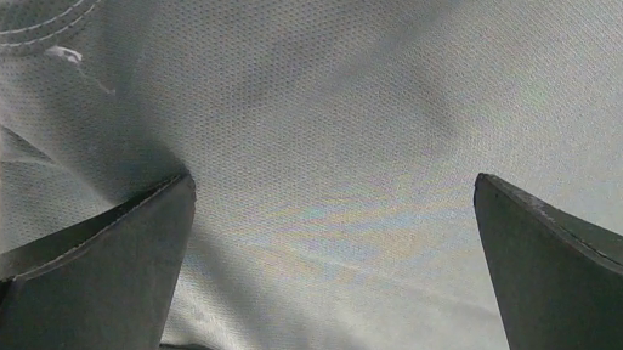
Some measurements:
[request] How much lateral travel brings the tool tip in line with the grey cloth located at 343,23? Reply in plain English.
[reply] 5 millimetres to the right, roughly.
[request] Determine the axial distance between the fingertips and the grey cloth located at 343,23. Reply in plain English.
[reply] Approx. 23 millimetres.
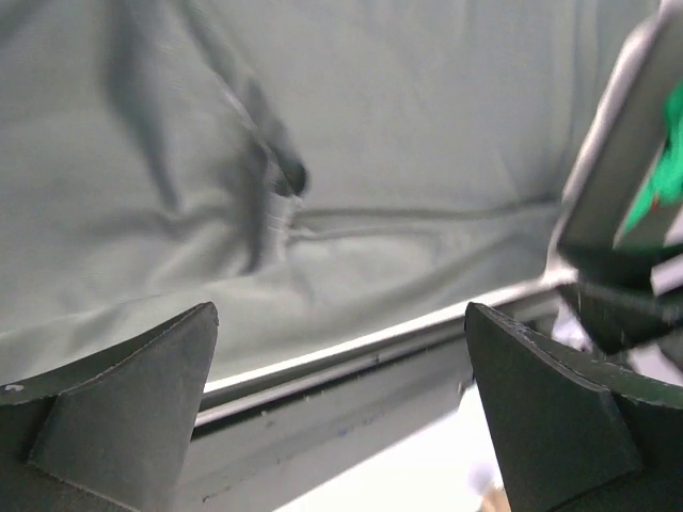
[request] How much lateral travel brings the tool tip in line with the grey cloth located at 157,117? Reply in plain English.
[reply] 76 millimetres to the left, roughly.
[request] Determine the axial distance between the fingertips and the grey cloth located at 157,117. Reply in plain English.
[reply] Approx. 74 millimetres.
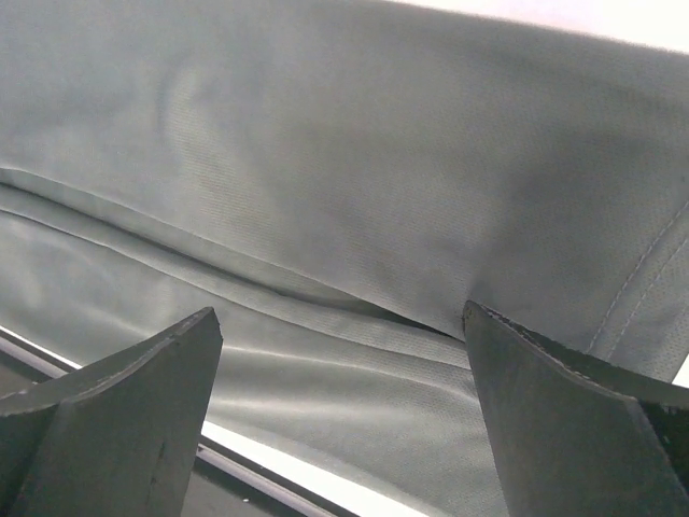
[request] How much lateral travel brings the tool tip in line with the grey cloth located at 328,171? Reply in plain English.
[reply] 4 millimetres to the left, roughly.
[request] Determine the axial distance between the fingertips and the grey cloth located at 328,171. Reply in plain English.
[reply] Approx. 53 millimetres.
